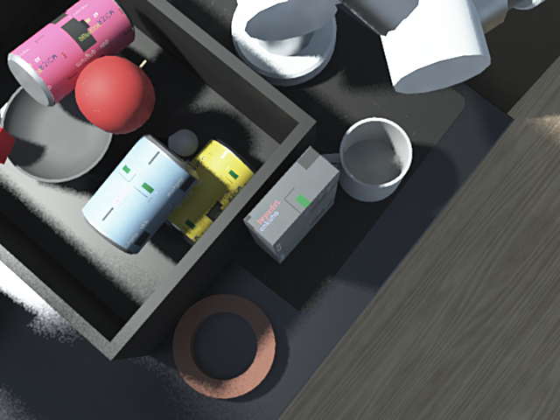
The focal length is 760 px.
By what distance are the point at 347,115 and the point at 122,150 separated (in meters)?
0.28

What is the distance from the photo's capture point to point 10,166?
91.6 centimetres

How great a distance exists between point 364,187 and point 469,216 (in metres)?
1.08

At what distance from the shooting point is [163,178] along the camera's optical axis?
0.77 metres

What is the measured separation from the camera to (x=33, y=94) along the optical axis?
2.588 ft

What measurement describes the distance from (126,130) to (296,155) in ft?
0.57

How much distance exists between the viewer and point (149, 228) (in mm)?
784

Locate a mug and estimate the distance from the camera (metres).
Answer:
(372, 159), 0.901 metres

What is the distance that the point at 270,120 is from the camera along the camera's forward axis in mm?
827

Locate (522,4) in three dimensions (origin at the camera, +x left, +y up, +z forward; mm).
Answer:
(-251, 212, 786)

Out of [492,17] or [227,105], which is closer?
[492,17]

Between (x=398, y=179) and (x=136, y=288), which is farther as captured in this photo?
(x=136, y=288)

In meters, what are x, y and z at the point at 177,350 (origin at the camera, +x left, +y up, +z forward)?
(0.116, -0.158, 0.854)

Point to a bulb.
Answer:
(181, 143)

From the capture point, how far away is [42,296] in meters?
0.72

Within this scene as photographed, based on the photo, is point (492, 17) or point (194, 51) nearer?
point (492, 17)

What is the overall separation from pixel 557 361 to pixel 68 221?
1.29 metres

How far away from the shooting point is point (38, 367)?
88.0 centimetres

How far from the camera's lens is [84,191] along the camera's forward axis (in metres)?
0.91
